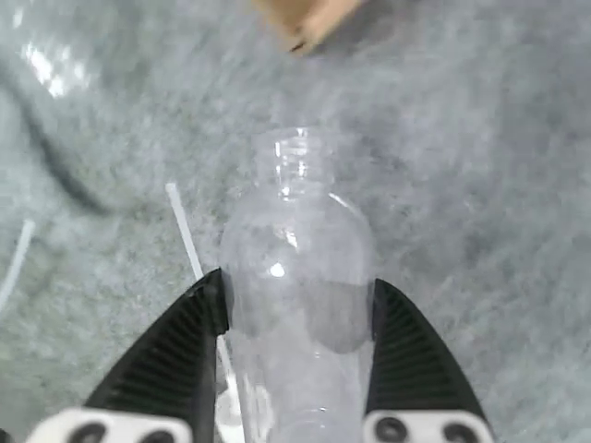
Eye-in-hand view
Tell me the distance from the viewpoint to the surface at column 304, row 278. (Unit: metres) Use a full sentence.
In camera coordinates, the surface at column 304, row 278 has a depth of 0.128 m.
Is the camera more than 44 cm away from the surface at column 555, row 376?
No
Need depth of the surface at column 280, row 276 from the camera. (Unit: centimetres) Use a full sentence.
From the lens, the surface at column 280, row 276 is about 12.8 cm away.
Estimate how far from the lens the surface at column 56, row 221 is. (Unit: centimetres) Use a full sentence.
The distance from the camera to the surface at column 56, row 221 is 16.0 cm.
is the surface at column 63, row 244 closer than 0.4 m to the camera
Yes
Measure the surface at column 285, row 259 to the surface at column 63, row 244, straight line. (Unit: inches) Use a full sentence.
The straight-line distance between the surface at column 285, row 259 and the surface at column 63, row 244 is 3.7 in.
